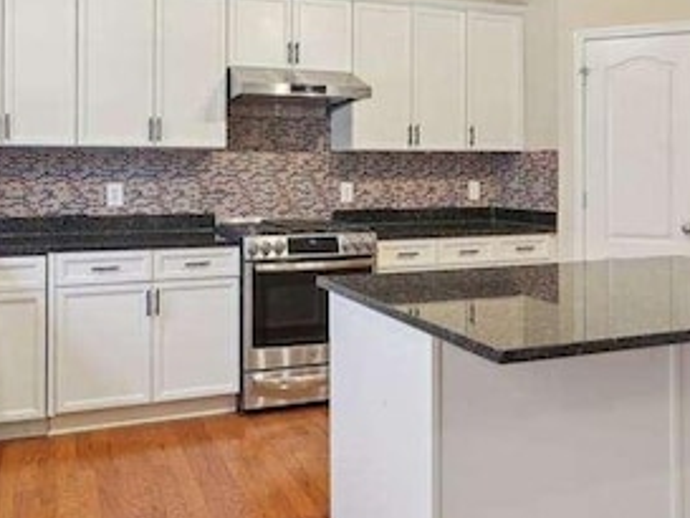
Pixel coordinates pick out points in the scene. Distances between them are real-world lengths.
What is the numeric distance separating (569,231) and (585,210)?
0.15 metres

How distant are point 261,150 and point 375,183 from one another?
2.58 ft

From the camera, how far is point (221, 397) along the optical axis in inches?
141

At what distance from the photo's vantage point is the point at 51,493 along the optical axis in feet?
8.85

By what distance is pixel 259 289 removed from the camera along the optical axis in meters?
3.48

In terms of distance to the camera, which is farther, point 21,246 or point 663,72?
point 663,72

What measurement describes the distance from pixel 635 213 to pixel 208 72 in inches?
100

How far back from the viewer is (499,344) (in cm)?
145

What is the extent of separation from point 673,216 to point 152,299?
2.88m

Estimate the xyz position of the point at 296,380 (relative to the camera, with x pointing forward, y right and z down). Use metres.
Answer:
(3.63, -0.27, 0.60)

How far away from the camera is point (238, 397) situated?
3.59 metres

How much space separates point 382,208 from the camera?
4.39m

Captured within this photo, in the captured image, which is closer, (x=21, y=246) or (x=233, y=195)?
(x=21, y=246)

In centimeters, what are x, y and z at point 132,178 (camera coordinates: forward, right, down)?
(371, -120, -46)

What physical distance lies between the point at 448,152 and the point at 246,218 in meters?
1.44

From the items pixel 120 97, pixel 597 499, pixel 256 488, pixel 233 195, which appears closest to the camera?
pixel 597 499

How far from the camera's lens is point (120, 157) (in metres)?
3.67

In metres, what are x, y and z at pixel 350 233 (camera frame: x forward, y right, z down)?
(3.66, 0.01, -0.15)

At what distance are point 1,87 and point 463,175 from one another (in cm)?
289

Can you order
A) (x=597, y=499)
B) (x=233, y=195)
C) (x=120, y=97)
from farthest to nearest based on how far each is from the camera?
(x=233, y=195) > (x=120, y=97) > (x=597, y=499)

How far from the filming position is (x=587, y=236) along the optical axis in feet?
13.8

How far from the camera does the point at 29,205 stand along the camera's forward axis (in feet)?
11.5
